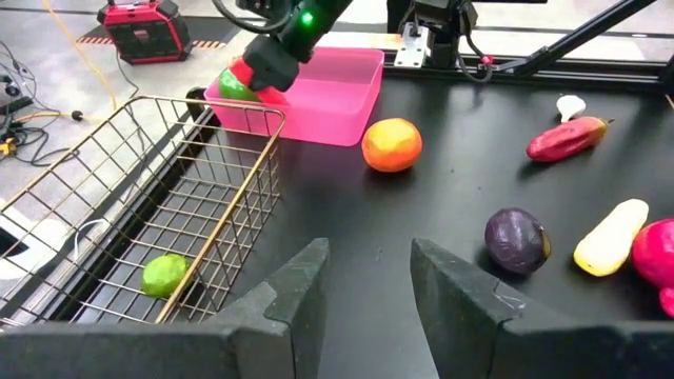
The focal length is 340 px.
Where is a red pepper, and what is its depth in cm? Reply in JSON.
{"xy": [579, 133], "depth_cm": 46.3}
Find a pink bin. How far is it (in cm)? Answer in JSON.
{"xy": [333, 93], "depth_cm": 61.3}
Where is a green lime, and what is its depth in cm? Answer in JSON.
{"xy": [164, 272], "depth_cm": 35.1}
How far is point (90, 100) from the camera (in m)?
2.427
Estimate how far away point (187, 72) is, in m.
2.571
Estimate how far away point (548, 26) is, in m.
2.540
